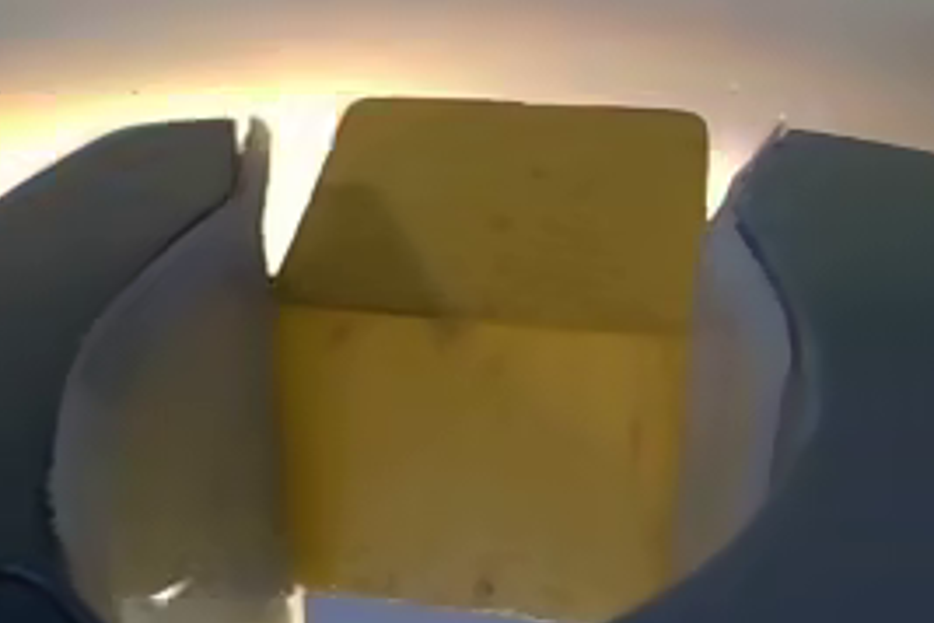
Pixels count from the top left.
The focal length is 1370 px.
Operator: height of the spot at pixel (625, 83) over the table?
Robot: It's 0.0 centimetres up.
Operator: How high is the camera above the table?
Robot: The camera is at 26.3 centimetres.
